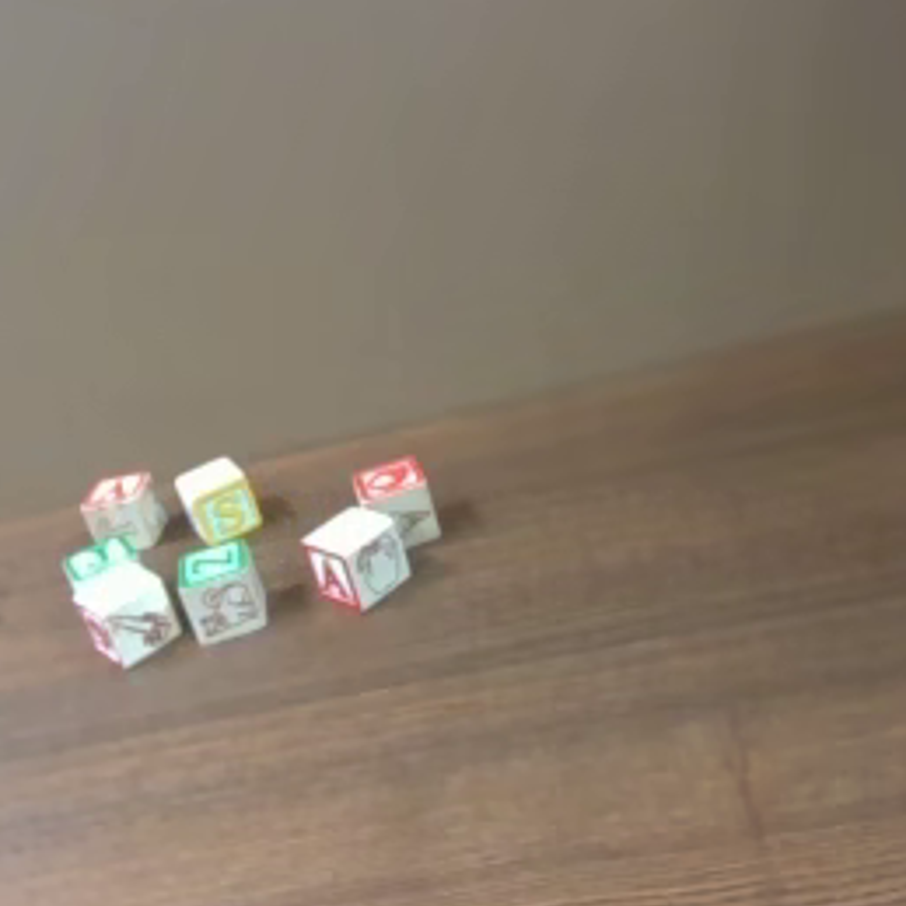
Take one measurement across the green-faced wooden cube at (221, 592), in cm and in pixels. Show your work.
Actual size: about 3.8 cm
Endpoints: (207, 550), (236, 636)
Size in pixels = sqrt((236 - 207)^2 + (636 - 550)^2) = 91 px
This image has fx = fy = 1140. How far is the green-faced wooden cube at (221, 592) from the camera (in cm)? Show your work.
Distance from the camera = focal length * actual size / size in pixels = 1140 * 3.8 / 91 = 47.6 cm
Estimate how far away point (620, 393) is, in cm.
60.7
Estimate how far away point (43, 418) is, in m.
0.633
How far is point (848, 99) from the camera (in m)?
0.569
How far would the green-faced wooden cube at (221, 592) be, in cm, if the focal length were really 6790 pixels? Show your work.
Distance from the camera = focal length * actual size / size in pixels = 6790 * 3.8 / 91 = 283.5 cm
